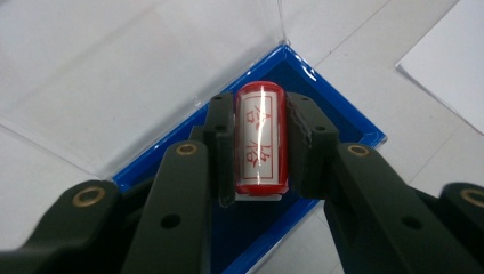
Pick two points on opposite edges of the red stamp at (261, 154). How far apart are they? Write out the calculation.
Actual span ≈ 4.8 cm
Edges: (261, 81), (261, 196)
Span in pixels = 196 - 81 = 115 px
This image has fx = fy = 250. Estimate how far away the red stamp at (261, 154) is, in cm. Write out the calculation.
Depth = focal length × actual span / span in pixels = 250 × 4.8 / 115 = 10.4 cm
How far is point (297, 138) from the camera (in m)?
0.093
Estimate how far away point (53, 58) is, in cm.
17.2
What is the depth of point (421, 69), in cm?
16.6
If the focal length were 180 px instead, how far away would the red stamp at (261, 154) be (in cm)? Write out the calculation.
Depth = focal length × actual span / span in pixels = 180 × 4.8 / 115 = 7.5 cm
